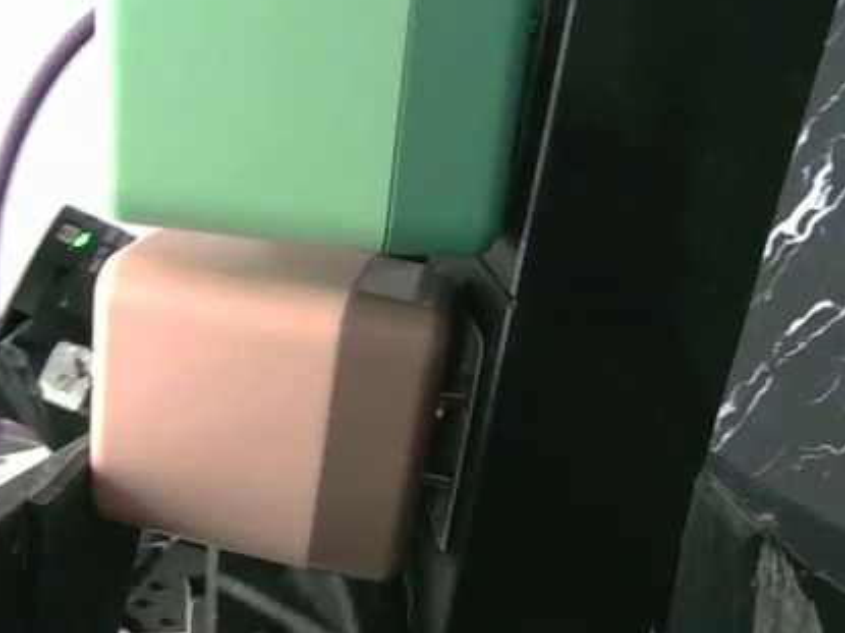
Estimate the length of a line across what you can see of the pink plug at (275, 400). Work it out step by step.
Physical span ≈ 4.4 cm
Edges: (90, 370), (435, 427)
Apparent span = sqrt((435 - 90)^2 + (427 - 370)^2) = 350 px
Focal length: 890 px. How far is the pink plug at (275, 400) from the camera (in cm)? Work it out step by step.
Distance = focal length * physical span / apparent span = 890 * 4.4 / 350 = 11.2 cm
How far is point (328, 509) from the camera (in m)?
0.109
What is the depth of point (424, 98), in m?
0.094
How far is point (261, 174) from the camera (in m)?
0.096
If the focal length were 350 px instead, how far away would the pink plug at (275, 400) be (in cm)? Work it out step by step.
Distance = focal length * physical span / apparent span = 350 * 4.4 / 350 = 4.4 cm
